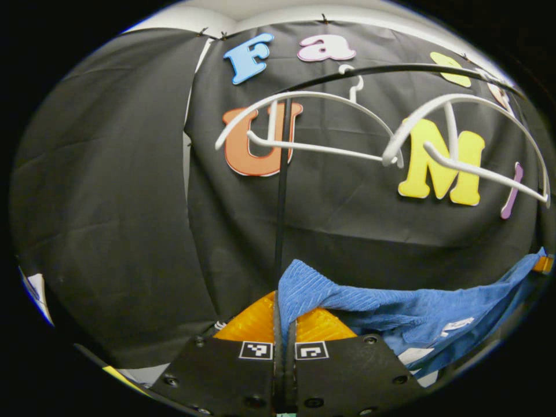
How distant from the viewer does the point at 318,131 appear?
0.532m

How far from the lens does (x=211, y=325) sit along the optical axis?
821 millimetres

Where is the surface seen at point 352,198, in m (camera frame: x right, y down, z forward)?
(0.228, -0.034, 0.536)

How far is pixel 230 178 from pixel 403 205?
0.597 meters

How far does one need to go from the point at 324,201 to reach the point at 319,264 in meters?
0.258

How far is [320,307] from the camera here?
0.343 feet

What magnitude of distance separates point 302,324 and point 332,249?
541mm

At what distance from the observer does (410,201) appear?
0.470 m

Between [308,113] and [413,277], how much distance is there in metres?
0.768

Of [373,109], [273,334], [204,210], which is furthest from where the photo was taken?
[204,210]

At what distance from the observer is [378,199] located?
0.506 meters

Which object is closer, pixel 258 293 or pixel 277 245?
pixel 277 245

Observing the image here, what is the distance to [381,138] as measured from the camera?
1.525 ft

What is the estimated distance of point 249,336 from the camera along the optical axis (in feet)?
0.238

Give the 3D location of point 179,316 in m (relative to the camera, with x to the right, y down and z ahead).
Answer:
(-0.502, 0.602, 0.675)

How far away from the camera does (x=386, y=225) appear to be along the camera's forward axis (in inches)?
20.23

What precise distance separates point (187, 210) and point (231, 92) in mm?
582

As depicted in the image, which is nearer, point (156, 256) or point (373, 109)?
point (373, 109)

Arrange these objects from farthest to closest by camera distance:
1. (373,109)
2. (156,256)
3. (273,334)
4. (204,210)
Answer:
(204,210) > (156,256) > (373,109) > (273,334)

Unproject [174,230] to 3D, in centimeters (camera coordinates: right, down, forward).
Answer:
(-40.7, 9.6, 63.8)

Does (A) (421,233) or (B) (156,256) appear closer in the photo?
(A) (421,233)

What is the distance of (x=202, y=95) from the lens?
582mm

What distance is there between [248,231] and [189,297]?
1.619 feet
